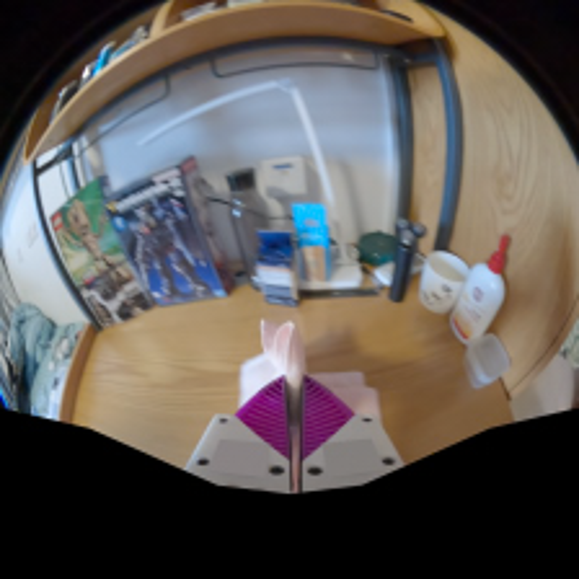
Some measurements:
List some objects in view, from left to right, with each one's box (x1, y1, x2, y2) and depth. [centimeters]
1. robot model kit box: [106, 165, 230, 305], 35.1 cm
2. clear plastic container: [227, 168, 269, 279], 39.1 cm
3. blue box: [256, 230, 300, 305], 39.1 cm
4. blue box: [292, 204, 331, 282], 38.8 cm
5. dark green round object: [359, 233, 395, 266], 49.9 cm
6. white cup: [419, 251, 470, 313], 33.3 cm

